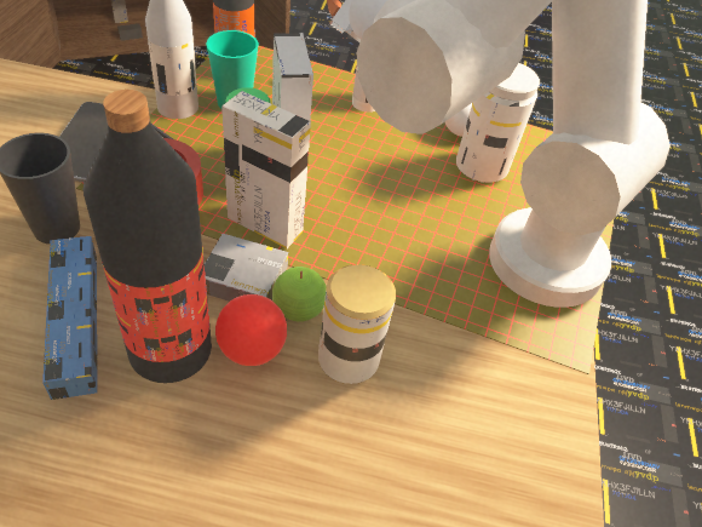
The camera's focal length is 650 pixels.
**Question:** which one is more distant point column 224, row 35 or the can at pixel column 355, row 322
**Answer:** point column 224, row 35

**Question:** which one is more distant point column 362, row 179 or the bottle at pixel column 149, row 242
**Answer:** point column 362, row 179

**Question:** which one is more distant point column 257, row 207 or point column 212, row 159
**Answer:** point column 212, row 159

**Question:** Report the depth value at point column 527, row 294.
**Answer:** approx. 30.6 in

**Question:** What's the camera's distance to point column 537, row 331?
**Answer:** approx. 29.8 in

**Question:** Report the depth value at point column 231, row 189.
**Answer:** approx. 30.8 in

